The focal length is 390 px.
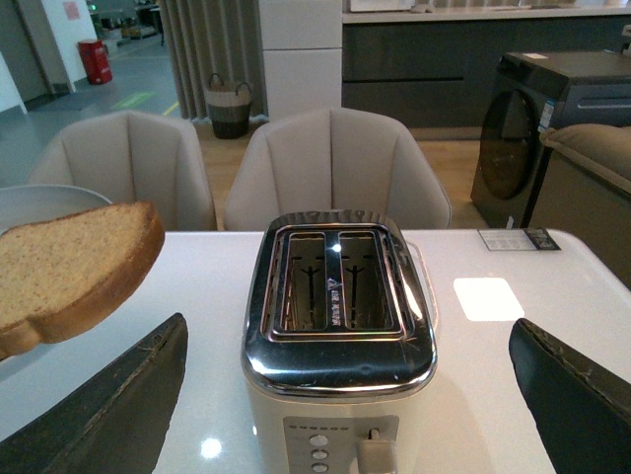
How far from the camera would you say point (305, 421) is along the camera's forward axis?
0.282 metres

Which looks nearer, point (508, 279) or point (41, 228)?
point (41, 228)

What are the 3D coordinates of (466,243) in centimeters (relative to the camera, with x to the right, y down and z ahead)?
(29.0, 0.4, 75.2)

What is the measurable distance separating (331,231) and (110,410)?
36.7cm

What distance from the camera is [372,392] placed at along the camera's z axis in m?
0.267

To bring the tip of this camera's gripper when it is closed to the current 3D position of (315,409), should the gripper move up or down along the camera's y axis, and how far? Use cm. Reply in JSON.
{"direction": "down", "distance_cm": 9.5}

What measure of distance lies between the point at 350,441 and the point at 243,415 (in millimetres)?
199

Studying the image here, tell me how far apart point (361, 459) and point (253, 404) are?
0.289ft

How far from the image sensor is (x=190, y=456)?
1.355 feet

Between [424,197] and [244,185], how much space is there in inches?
15.52

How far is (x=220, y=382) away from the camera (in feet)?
1.605

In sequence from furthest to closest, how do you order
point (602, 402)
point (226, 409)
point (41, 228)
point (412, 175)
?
point (412, 175) → point (226, 409) → point (41, 228) → point (602, 402)

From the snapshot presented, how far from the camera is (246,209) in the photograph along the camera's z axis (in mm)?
847

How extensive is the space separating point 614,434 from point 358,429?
0.239 meters

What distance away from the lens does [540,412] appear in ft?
0.290

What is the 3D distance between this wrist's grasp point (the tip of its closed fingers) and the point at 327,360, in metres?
0.190

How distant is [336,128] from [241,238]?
1.108ft

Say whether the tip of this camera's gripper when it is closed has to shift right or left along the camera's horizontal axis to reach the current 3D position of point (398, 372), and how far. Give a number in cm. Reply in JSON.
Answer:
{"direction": "right", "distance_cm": 5.0}

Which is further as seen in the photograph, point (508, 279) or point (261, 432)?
point (508, 279)

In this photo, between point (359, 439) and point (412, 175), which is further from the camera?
point (412, 175)

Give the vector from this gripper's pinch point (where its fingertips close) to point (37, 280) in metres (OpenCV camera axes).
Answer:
(-0.161, -0.001, 0.114)

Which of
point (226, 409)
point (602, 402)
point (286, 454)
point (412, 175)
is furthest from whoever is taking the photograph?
point (412, 175)

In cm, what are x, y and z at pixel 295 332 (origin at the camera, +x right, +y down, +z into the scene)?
(-1.6, 7.0, 30.3)

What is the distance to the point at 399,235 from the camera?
1.391 feet

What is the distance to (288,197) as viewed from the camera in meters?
0.908

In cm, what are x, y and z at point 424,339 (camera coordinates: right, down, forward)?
(8.2, 7.4, 29.6)

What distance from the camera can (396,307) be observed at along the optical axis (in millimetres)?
327
